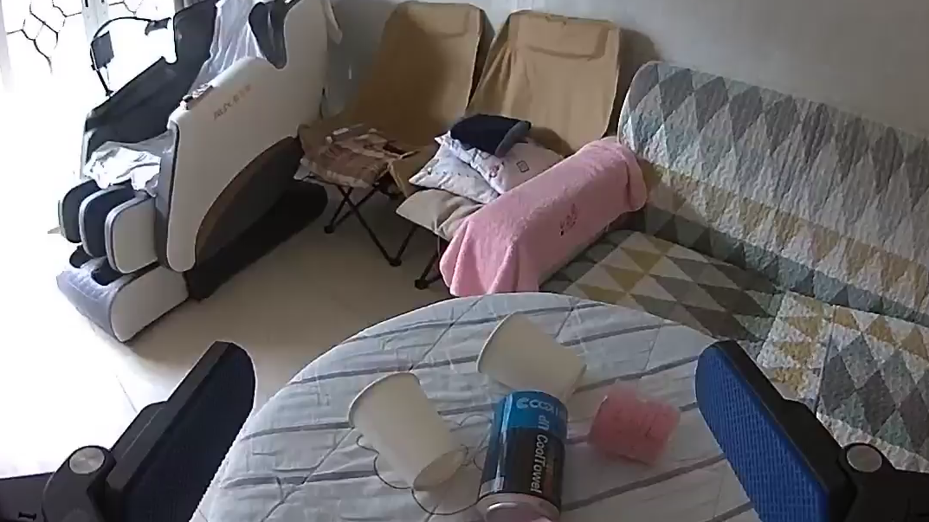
Would cropping away the right half of this picture keep the small pink cup at pixel 635,428 in view? No.
In a smallest-to-largest lineup, would putting the pink towel at pixel 538,225 after the small pink cup at pixel 635,428 be a mistake? No.
From the camera's view, is it untrue that the white paper cup at pixel 394,413 is not to the right of the small pink cup at pixel 635,428? No.
After setting the jaws for the pink towel at pixel 538,225 and then reaching for the white paper cup at pixel 394,413, is the jaw gap too wide or too narrow? Too wide.
